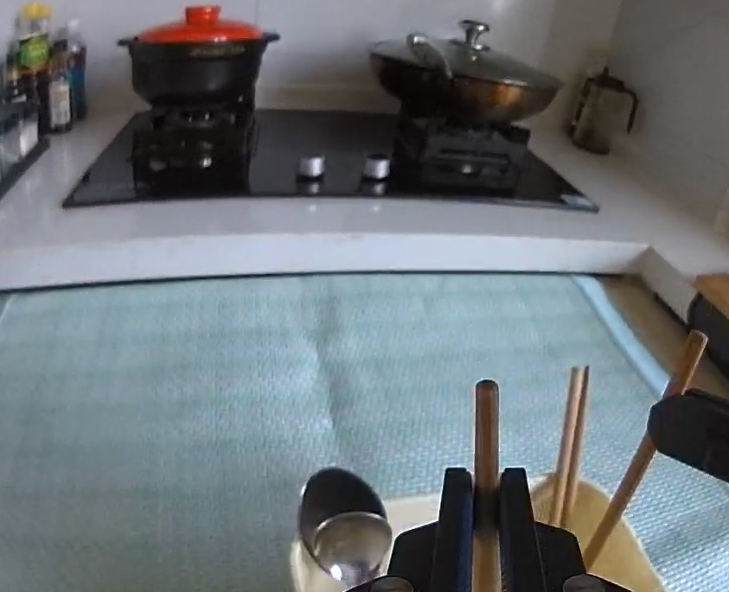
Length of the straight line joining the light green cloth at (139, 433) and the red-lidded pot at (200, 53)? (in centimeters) 51.8 centimetres
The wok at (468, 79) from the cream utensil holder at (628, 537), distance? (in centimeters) 63.9 centimetres
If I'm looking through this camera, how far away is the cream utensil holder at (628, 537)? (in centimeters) 21.9 centimetres
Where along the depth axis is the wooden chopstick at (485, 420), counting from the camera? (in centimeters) 13.4 centimetres
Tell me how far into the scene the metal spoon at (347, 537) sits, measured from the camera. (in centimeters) 20.8 centimetres
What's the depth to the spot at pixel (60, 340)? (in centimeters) 49.3 centimetres
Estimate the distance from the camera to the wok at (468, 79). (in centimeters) 69.7 centimetres
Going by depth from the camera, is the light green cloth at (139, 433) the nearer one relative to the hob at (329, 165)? yes
